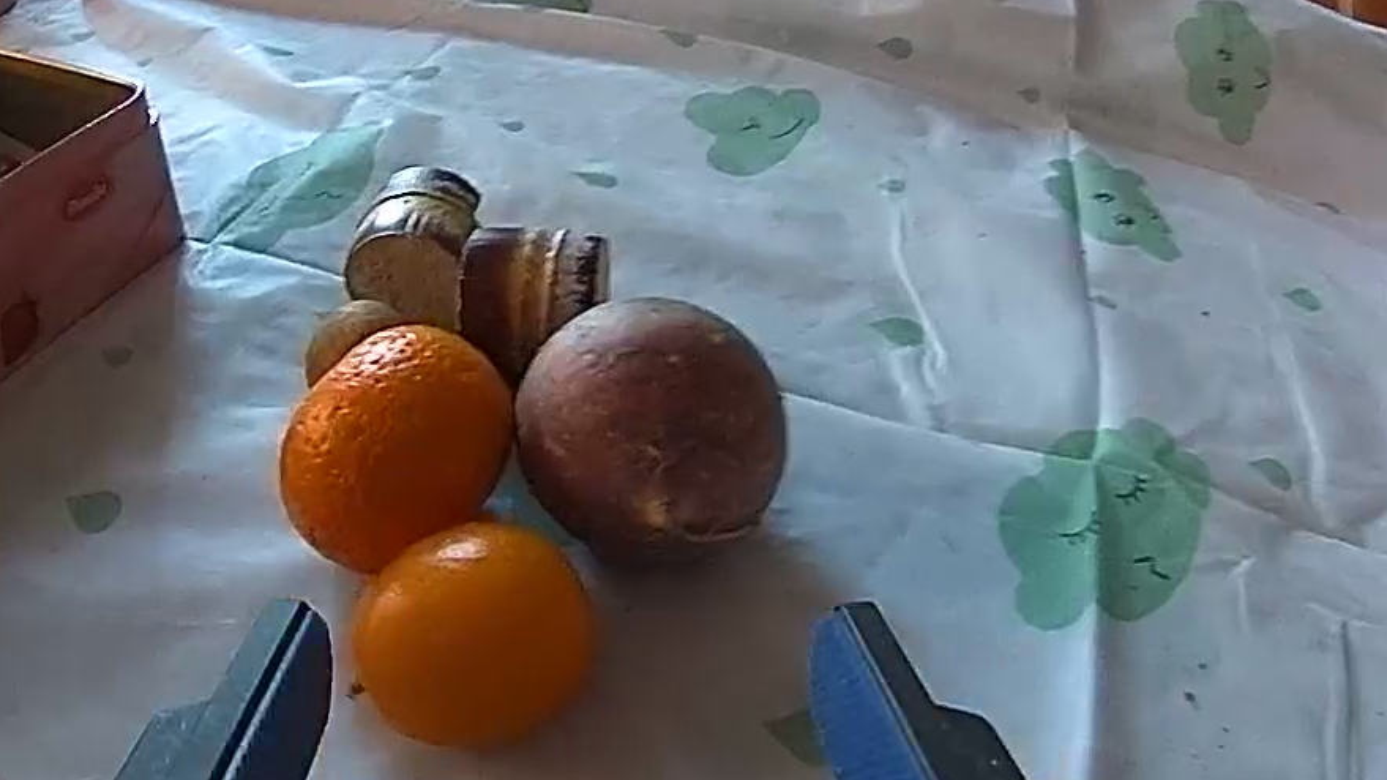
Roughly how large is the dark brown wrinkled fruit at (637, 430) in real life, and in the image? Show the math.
Actual span ~ 4.6 cm
Opposite edges: (516, 430), (785, 430)
Apparent span = 785 - 516 = 269 px
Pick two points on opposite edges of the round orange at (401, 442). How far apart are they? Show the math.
Actual span ~ 4.5 cm
Opposite edges: (305, 539), (486, 358)
Apparent span = sqrt((486 - 305)**2 + (539 - 358)**2) = 256 px
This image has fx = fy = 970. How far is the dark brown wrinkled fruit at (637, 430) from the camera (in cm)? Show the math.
Distance from the camera = focal length * actual span / apparent span = 970 * 4.6 / 269 = 16.6 cm
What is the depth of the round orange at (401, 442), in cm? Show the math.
Distance from the camera = focal length * actual span / apparent span = 970 * 4.5 / 256 = 17.1 cm
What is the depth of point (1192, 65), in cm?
30.7
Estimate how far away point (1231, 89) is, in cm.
30.1
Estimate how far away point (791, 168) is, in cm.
29.4
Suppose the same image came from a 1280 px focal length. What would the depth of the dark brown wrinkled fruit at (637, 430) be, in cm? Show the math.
Distance from the camera = focal length * actual span / apparent span = 1280 * 4.6 / 269 = 21.9 cm
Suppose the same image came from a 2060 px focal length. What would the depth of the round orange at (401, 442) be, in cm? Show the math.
Distance from the camera = focal length * actual span / apparent span = 2060 * 4.5 / 256 = 36.2 cm
